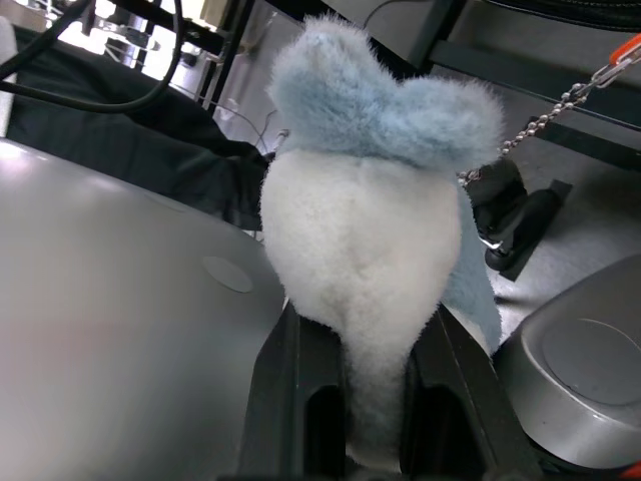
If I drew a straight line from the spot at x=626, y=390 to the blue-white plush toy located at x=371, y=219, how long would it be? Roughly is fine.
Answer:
Approx. 8 inches.
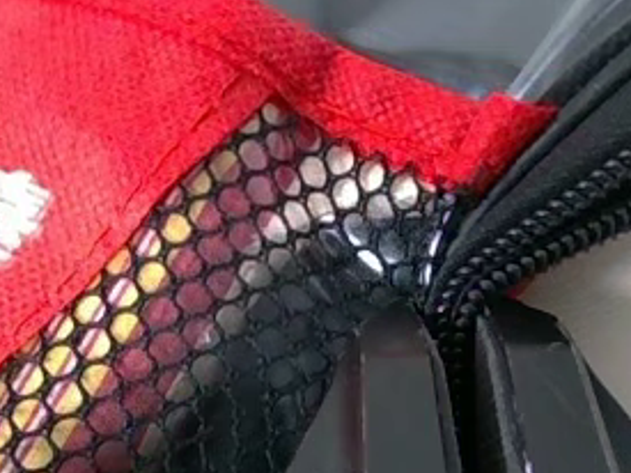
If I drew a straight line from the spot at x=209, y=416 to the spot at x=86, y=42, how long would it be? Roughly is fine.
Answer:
Approx. 2 inches.
